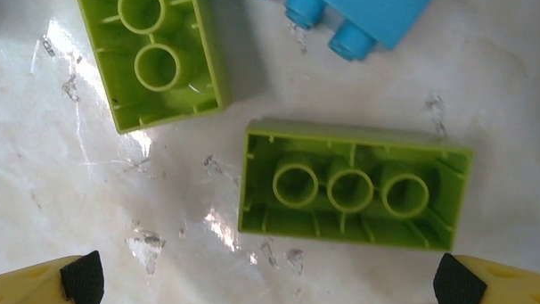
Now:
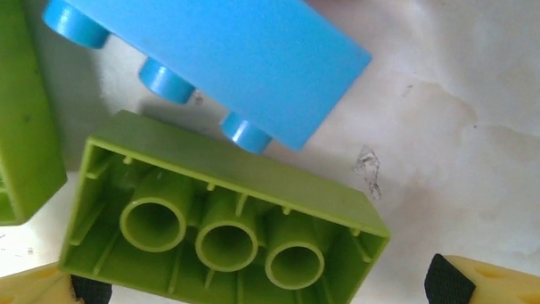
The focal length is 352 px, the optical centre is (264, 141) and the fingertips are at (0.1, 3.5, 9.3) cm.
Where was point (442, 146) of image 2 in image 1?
[497, 93]
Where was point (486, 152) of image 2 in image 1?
[536, 99]
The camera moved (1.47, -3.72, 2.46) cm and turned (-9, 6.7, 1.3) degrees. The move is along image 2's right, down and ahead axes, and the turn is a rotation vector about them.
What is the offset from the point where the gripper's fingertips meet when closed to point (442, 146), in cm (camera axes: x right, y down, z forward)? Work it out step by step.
Same point in image 1: (497, 93)
Lens distortion: small
With the camera's turn undone = (497, 93) rotated by (9, -6.7, -1.3) degrees = (447, 35)
Shift in y = 35 - 146 = -111 px
Pixels from centre = 35 - 141 = -106 px
Depth = (focal length * move down - pixels from centre * move ahead) / shift = (352 * (-3.72) - (-106) * 2.46) / (-111) = (-1309.44 - (-260.76)) / (-111) = -1048.68 / (-111) = 9.4 cm
Right of the camera = (x - centre x) * depth / focal length = (442 - 264) * 9.4 / 352 = 4.8 cm
Down from the camera = (y - centre y) * depth / focal length = (146 - 141) * 9.4 / 352 = 0.1 cm
Offset = (right, down, depth) - fingertips = (4.8, 0.1, 9.4) - (0.1, 3.5, 9.3) = (4.7, -3.4, 0.1) cm
Between the fingers? no
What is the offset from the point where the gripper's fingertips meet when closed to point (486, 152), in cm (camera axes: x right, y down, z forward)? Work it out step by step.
Same point in image 1: (536, 99)
Lens distortion: small
With the camera's turn undone = (536, 99) rotated by (9, -6.7, -1.3) degrees = (481, 41)
Shift in y = 41 - 152 = -111 px
Pixels from centre = 41 - 141 = -100 px
Depth = (focal length * move down - pixels from centre * move ahead) / shift = (352 * (-3.72) - (-100) * 2.46) / (-111) = (-1309.44 - (-246)) / (-111) = -1063.44 / (-111) = 9.6 cm
Right of the camera = (x - centre x) * depth / focal length = (486 - 264) * 9.6 / 352 = 6.1 cm
Down from the camera = (y - centre y) * depth / focal length = (152 - 141) * 9.6 / 352 = 0.3 cm
Offset = (right, down, depth) - fingertips = (6.1, 0.3, 9.6) - (0.1, 3.5, 9.3) = (6.0, -3.2, 0.3) cm
Between the fingers? no
